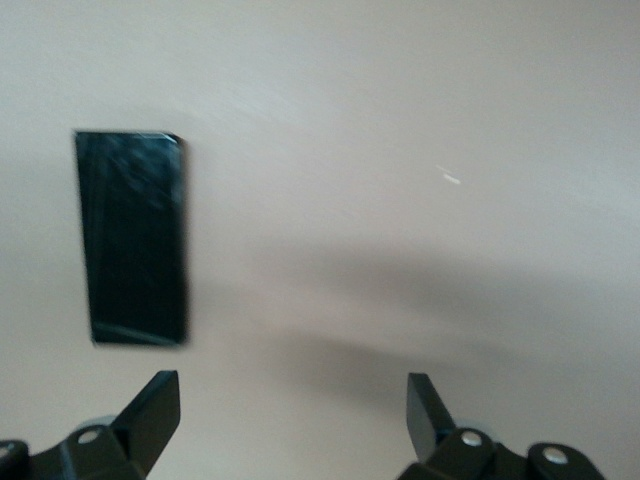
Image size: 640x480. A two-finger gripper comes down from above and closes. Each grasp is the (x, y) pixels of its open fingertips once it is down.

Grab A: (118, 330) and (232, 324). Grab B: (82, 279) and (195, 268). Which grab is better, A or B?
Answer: B

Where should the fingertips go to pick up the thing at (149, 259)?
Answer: [[79, 241], [196, 245]]

